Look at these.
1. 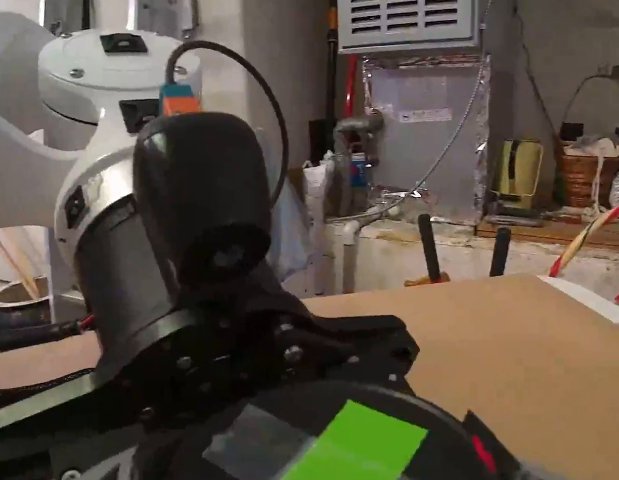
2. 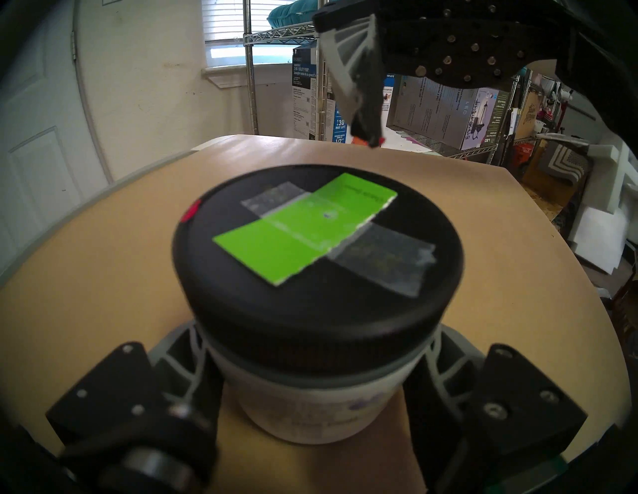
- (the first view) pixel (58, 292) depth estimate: 1.39 m
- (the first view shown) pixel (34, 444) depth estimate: 0.13 m
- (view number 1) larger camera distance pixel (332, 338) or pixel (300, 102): pixel (300, 102)
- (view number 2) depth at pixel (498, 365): 0.06 m
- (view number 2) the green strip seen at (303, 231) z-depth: 0.07 m
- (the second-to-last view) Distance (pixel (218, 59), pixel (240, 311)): 1.45 m
